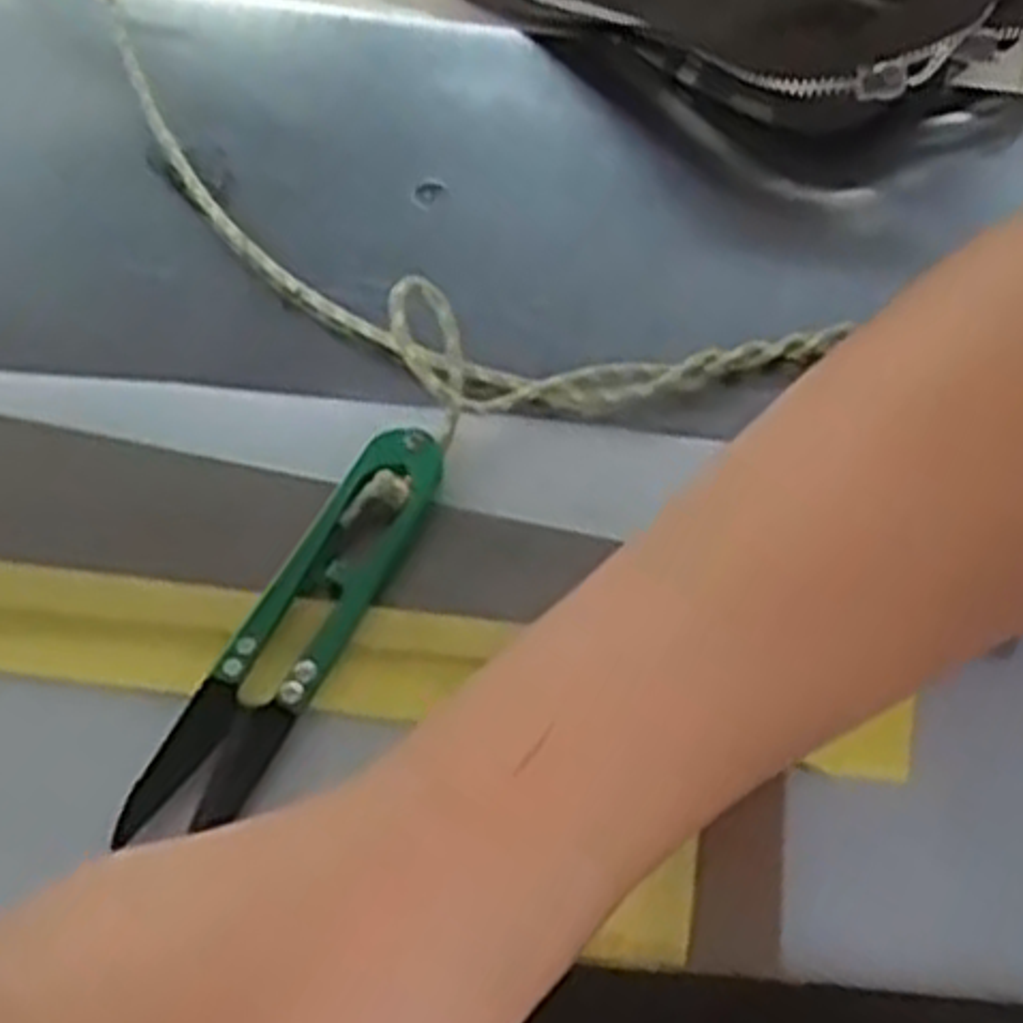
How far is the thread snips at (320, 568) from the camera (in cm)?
29.8
